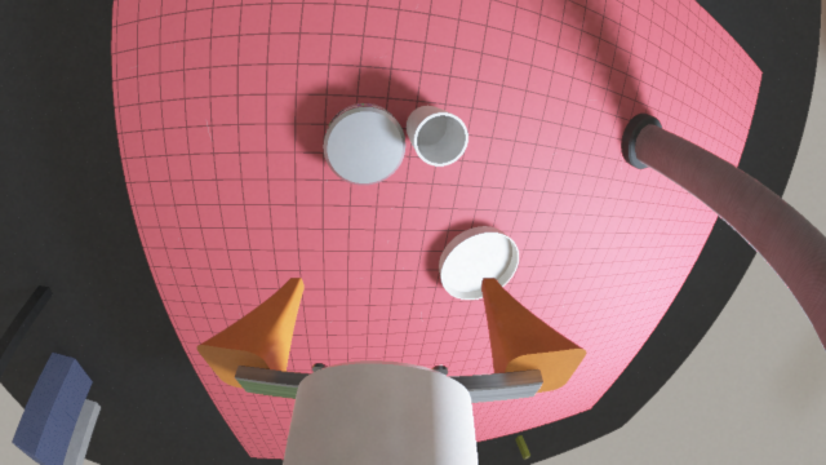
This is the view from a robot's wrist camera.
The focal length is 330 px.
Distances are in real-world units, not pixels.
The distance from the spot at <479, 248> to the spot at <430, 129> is 19 cm.
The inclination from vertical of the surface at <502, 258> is 89°.
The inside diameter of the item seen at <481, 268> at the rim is 12 cm.
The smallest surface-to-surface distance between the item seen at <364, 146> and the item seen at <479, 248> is 14 cm.
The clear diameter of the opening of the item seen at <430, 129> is 5 cm.
